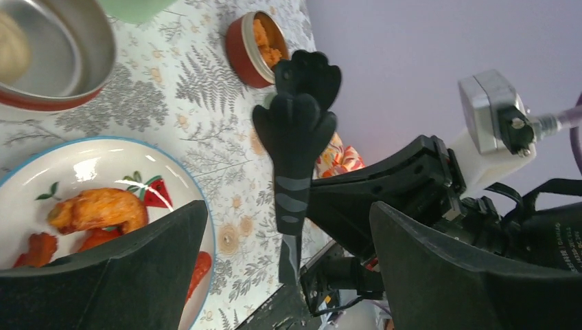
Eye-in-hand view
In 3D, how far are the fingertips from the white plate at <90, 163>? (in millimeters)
Close to 199 millimeters.
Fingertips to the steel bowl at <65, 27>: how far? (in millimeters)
Distance is 253 millimeters.
